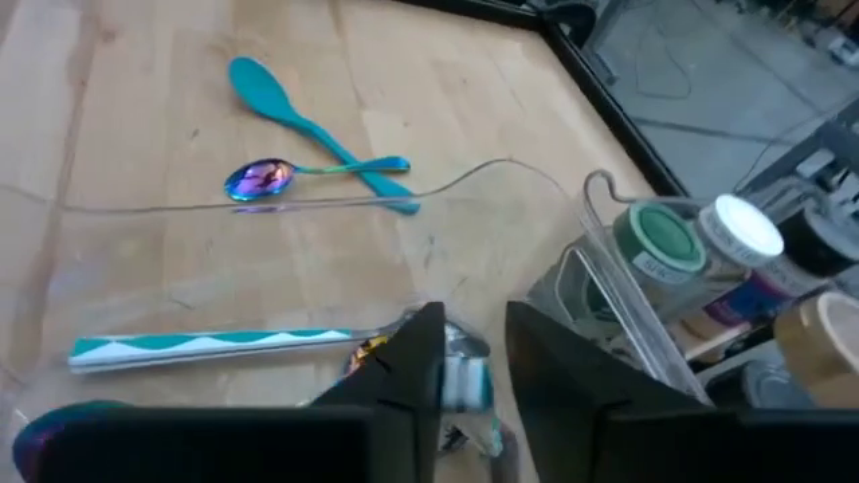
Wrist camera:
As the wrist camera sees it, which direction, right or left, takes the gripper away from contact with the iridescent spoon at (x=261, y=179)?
right

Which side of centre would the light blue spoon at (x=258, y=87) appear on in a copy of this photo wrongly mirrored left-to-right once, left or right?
right

